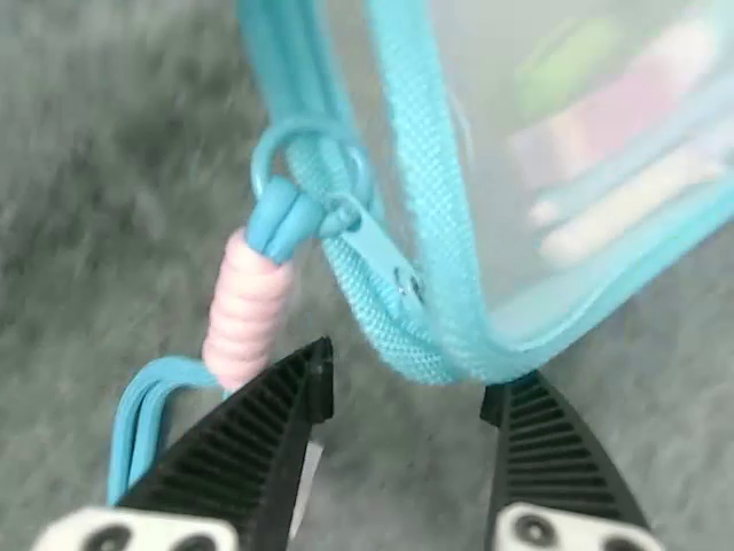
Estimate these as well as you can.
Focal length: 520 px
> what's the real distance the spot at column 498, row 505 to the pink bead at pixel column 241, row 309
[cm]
6.7 cm
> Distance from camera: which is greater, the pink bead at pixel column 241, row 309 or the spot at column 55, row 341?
The spot at column 55, row 341
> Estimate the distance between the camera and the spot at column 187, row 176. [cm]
16.3 cm
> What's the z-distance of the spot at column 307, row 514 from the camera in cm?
16.6 cm
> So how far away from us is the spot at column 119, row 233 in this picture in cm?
15.8 cm
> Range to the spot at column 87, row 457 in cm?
15.4 cm
